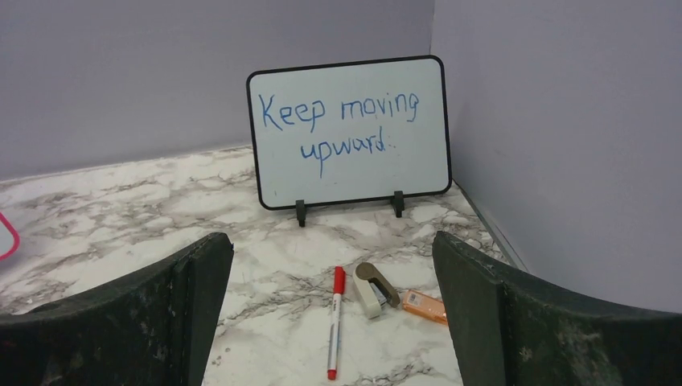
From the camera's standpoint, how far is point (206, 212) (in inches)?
22.65

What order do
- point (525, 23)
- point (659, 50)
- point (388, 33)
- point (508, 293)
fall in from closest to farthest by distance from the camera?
point (508, 293) → point (659, 50) → point (525, 23) → point (388, 33)

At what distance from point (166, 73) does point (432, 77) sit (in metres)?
0.466

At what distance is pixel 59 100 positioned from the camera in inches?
24.33

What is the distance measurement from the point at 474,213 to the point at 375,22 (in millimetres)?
386

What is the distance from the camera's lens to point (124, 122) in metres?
0.664

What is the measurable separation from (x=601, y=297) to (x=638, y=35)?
25.4 centimetres

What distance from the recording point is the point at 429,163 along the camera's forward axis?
535mm

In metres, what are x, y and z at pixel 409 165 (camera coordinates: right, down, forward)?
(0.102, -0.046, 0.535)

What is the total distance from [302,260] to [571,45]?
402 millimetres

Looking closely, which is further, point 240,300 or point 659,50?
point 240,300

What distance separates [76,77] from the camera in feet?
1.967

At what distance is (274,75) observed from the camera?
51.9 cm

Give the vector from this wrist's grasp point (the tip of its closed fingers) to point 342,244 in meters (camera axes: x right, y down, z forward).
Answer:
(0.004, 0.052, 0.358)

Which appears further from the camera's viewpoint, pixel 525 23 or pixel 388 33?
pixel 388 33

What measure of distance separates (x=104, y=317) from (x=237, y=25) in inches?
24.80

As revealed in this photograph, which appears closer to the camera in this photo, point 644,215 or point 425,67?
point 644,215

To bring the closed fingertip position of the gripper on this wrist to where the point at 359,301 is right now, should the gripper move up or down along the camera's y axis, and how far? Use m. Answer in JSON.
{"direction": "down", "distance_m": 0.113}

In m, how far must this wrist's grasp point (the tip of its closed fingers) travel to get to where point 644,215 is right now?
0.312

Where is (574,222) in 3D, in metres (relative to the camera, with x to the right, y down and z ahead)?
(0.258, 0.030, 0.386)

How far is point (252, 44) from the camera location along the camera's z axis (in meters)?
0.621

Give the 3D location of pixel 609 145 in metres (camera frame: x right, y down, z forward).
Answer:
(0.252, -0.047, 0.327)

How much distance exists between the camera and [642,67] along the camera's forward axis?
0.285 m

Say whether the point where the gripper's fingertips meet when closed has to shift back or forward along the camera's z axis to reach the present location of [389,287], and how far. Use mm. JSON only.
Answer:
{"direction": "forward", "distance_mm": 269}

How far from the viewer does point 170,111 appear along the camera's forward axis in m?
0.668

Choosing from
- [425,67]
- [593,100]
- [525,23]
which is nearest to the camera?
[593,100]

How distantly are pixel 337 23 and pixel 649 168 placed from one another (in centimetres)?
51.6
